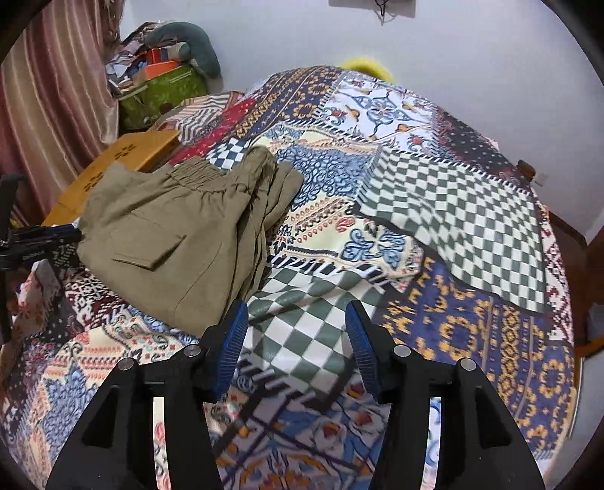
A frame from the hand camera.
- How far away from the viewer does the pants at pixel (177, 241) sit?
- ~17.2 cm
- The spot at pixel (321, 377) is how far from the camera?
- ~13.4 cm
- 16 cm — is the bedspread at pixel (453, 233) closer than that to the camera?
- no
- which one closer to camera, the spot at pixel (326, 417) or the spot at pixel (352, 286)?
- the spot at pixel (326, 417)
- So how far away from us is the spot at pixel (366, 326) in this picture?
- ~9.2 cm
